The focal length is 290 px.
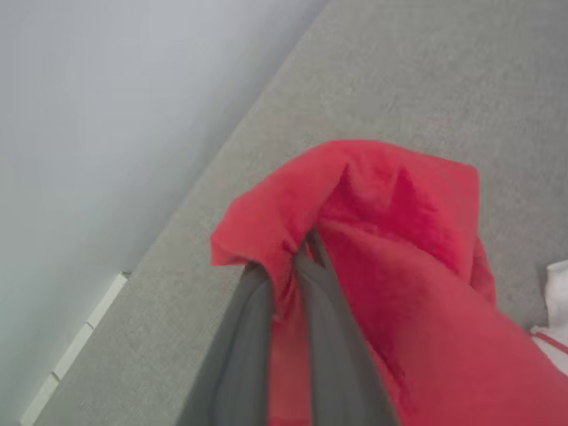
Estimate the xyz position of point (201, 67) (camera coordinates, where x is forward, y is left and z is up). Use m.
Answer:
(0.338, 0.096, 0.171)

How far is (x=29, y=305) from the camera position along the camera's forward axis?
34.0cm

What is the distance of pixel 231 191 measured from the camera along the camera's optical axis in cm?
26.6

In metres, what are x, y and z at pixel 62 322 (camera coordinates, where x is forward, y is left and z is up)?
(0.392, 0.292, -0.145)

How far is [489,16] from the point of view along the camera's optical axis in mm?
267

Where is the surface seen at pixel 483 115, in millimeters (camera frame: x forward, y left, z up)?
(227, -166, 81)

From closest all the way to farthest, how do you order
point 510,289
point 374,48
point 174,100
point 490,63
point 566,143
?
1. point 510,289
2. point 566,143
3. point 490,63
4. point 374,48
5. point 174,100

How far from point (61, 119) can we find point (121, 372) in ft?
0.73

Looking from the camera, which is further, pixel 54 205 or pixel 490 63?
pixel 54 205

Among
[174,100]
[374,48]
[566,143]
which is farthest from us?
[174,100]

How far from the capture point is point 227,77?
0.38 m

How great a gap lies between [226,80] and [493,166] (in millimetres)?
321

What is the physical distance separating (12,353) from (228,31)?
47.0cm

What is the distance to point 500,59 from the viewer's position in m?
0.24

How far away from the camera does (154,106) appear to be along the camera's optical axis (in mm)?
322

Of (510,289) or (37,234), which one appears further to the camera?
(37,234)

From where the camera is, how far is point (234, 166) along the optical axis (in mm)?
275

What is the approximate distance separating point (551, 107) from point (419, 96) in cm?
10.5

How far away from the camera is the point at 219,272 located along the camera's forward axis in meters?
0.24

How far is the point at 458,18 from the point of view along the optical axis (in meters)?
0.28

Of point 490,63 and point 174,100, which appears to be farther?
point 174,100

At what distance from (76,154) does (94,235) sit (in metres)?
0.11

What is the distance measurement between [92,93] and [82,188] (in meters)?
0.10
